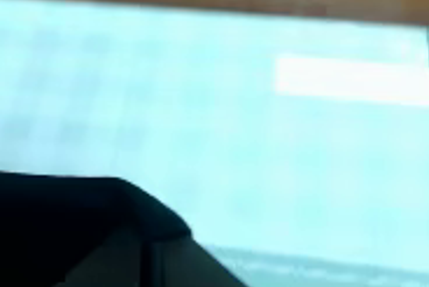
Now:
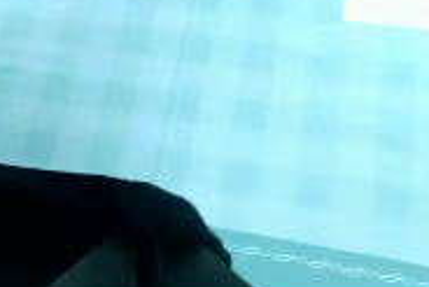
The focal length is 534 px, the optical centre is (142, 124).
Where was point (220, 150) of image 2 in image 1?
[162, 176]
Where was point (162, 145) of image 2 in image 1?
[110, 175]
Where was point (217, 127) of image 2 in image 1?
[160, 157]
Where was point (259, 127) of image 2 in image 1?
[196, 155]
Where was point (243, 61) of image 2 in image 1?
[179, 102]
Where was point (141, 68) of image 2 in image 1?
[90, 110]
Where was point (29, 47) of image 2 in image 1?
out of view
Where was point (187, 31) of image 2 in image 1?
[130, 78]
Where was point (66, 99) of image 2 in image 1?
[22, 138]
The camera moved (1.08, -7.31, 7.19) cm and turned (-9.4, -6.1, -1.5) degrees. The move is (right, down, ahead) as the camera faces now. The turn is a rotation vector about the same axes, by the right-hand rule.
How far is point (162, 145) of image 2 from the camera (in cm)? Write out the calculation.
In image 1: (110, 175)
Lens distortion: small
Corrected for the turn = (110, 175) rotated by (9.4, 6.1, 1.5) degrees = (167, 87)
Shift in y = 87 − 145 = -58 px
Pixels from centre = 87 − 124 = -37 px
Depth = (focal length × move down − pixels from centre × move ahead) ÷ shift = (534 × (-7.31) − (-37) × 7.19) ÷ (-58) = (-3903.54 − (-266.03)) ÷ (-58) = -3637.51 ÷ (-58) = 62.7 cm
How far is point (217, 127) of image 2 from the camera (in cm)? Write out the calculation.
In image 1: (160, 157)
Lens distortion: small
Corrected for the turn = (160, 157) rotated by (9.4, 6.1, 1.5) degrees = (218, 70)
Shift in y = 70 − 127 = -57 px
Pixels from centre = 70 − 124 = -54 px
Depth = (focal length × move down − pixels from centre × move ahead) ÷ shift = (534 × (-7.31) − (-54) × 7.19) ÷ (-57) = (-3903.54 − (-388.26)) ÷ (-57) = -3515.28 ÷ (-57) = 61.7 cm
